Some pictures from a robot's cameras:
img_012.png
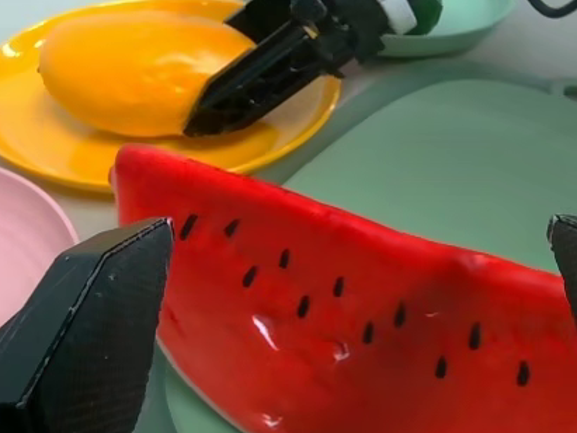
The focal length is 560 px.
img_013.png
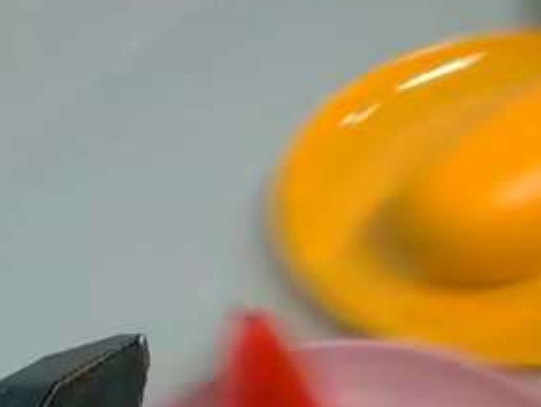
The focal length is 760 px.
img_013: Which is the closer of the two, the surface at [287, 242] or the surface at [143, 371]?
surface at [143, 371]
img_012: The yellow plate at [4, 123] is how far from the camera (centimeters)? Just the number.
29
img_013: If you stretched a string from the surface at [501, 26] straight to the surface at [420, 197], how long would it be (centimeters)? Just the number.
18
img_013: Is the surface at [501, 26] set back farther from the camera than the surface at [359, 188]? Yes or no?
yes
